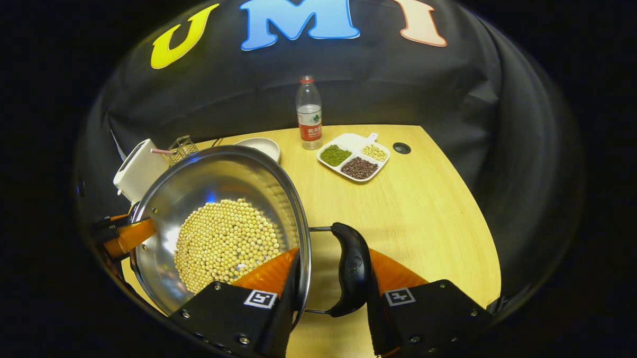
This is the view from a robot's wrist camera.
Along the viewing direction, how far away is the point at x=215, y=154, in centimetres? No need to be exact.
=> Around 19 centimetres
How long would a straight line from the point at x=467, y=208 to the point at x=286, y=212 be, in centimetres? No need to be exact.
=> Around 40 centimetres
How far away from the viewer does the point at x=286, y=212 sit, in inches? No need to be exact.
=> Around 6 inches
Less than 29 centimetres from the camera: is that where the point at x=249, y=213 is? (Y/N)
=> Y
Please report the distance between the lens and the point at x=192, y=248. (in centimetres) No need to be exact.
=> Around 17 centimetres
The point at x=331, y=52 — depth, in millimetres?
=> Around 352 millimetres
